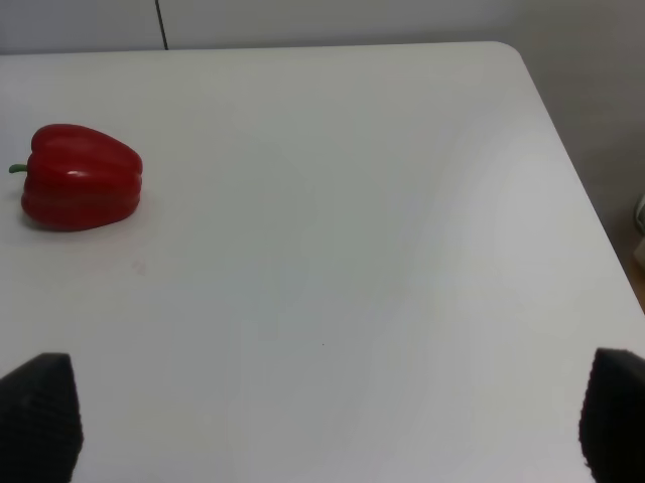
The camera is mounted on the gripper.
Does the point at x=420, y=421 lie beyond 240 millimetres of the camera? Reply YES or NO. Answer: YES.
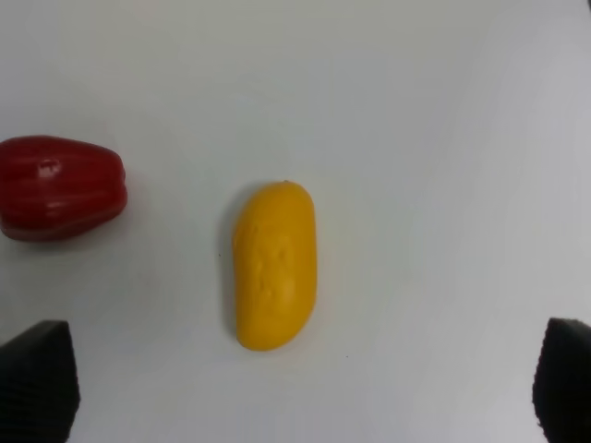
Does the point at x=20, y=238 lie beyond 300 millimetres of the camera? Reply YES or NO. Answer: YES.
